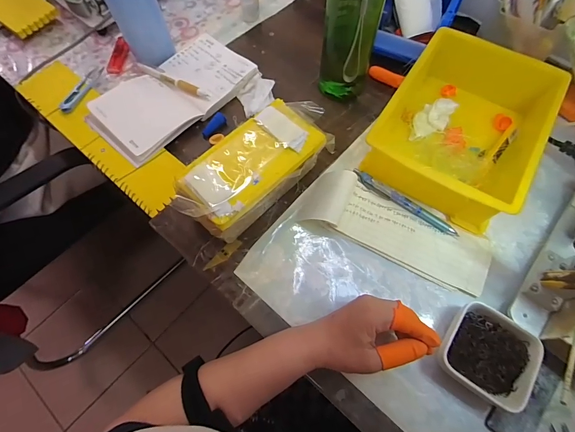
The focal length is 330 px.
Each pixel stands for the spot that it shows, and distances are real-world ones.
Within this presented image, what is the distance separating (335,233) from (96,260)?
3.252 feet

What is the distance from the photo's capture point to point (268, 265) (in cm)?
39.0

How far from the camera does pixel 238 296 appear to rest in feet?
1.229

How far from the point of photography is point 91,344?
947 millimetres

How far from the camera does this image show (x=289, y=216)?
41.6 cm

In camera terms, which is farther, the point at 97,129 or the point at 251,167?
the point at 97,129

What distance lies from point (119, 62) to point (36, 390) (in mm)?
966

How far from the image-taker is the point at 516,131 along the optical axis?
0.450 m

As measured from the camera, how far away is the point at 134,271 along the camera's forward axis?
1160mm

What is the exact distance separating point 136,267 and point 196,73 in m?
0.860

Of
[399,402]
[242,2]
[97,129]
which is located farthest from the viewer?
[242,2]

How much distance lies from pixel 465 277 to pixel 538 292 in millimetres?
67

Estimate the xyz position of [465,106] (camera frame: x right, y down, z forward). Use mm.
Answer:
(264, -163, 489)

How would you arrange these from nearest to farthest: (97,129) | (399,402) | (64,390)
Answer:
(399,402) < (97,129) < (64,390)

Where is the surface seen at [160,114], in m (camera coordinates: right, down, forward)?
(-0.184, -0.147, 0.477)

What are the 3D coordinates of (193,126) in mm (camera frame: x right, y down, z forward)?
(-140, -133, 490)

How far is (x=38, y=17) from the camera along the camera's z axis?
567 millimetres

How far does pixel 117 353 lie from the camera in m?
0.998

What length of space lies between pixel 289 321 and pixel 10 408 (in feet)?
3.469

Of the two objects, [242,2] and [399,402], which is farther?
[242,2]

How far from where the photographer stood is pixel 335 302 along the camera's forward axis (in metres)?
0.375

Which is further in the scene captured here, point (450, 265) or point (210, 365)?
point (450, 265)

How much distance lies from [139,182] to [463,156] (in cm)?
42.5
